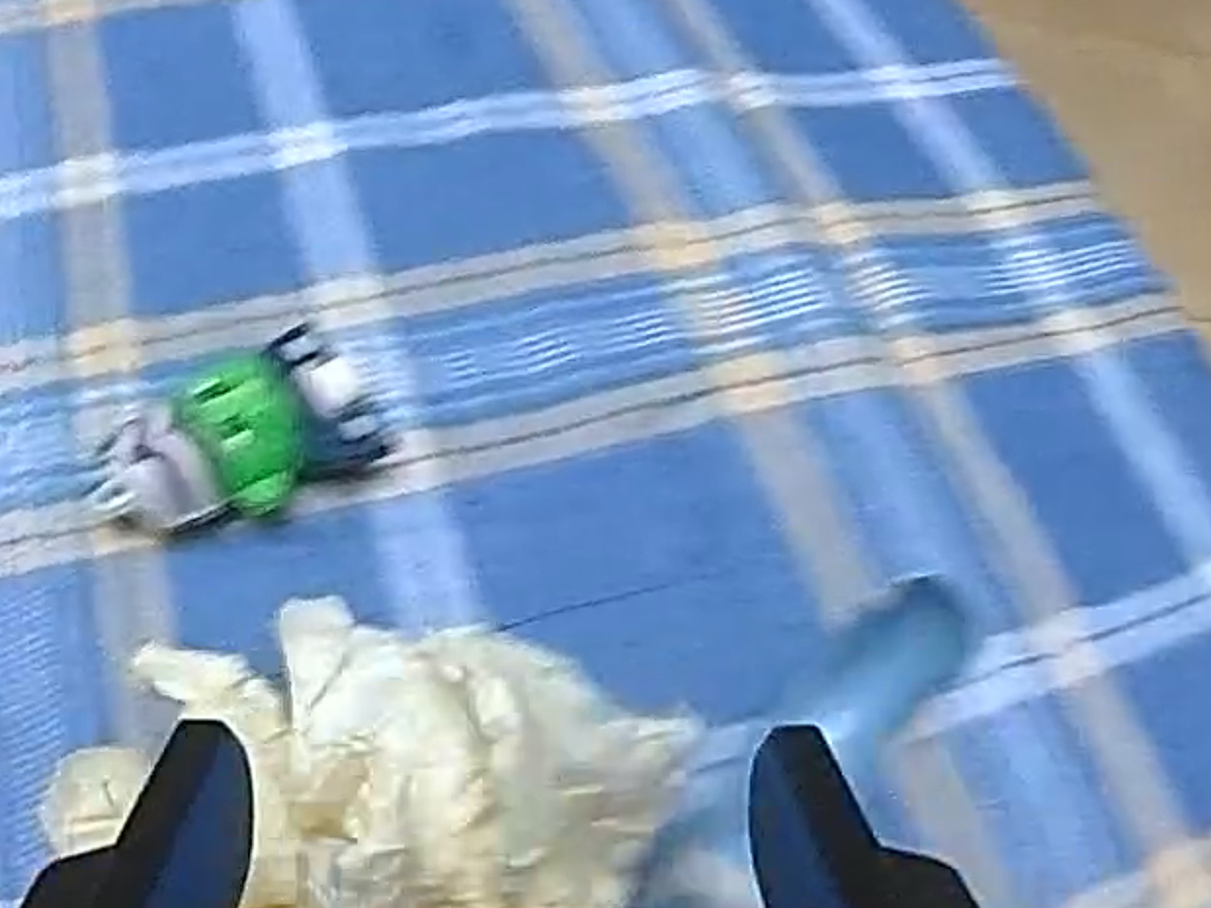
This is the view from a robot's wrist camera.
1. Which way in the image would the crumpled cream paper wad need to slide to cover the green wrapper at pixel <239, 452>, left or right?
Left.
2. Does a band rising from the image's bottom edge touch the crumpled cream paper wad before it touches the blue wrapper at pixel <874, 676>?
Yes.
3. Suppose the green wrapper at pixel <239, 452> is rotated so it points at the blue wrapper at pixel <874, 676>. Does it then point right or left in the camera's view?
Right.
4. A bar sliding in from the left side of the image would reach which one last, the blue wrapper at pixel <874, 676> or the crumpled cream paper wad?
The blue wrapper.
